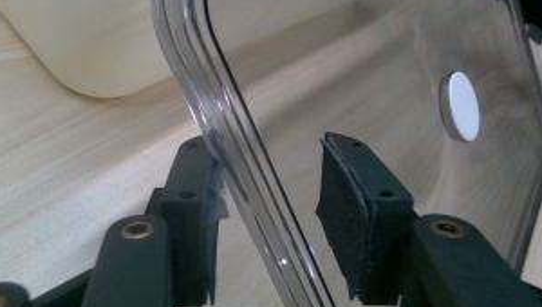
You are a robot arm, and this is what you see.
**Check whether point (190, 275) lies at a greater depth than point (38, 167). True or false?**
False.

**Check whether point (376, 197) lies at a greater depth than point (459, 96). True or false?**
False.

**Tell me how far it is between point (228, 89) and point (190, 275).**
3.9 cm.

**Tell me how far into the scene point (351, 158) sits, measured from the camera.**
9.3 cm.

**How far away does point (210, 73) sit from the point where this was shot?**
8.3 cm.

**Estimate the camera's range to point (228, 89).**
8.4 cm.

